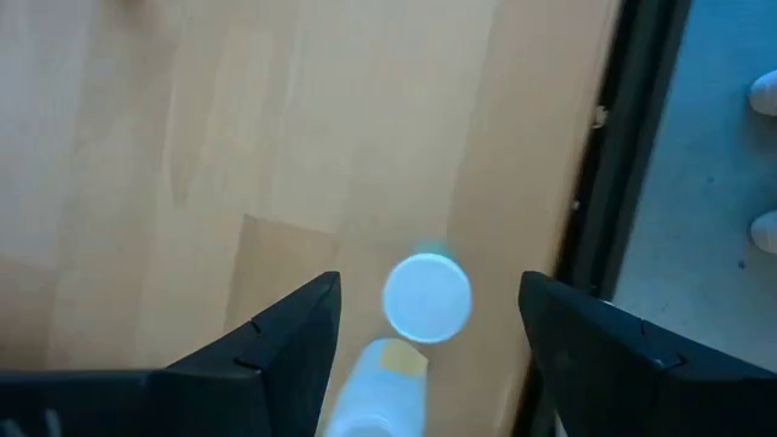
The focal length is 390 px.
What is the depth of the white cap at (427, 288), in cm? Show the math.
Physical size ≈ 2.6 cm
Edge pixels: (427, 253), (427, 342)
Apparent size = 342 - 253 = 89 px
Distance from the camera = focal length * physical size / apparent size = 390 * 2.6 / 89 = 11.4 cm
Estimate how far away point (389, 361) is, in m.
0.157
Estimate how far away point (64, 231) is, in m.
0.196
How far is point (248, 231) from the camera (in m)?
0.185
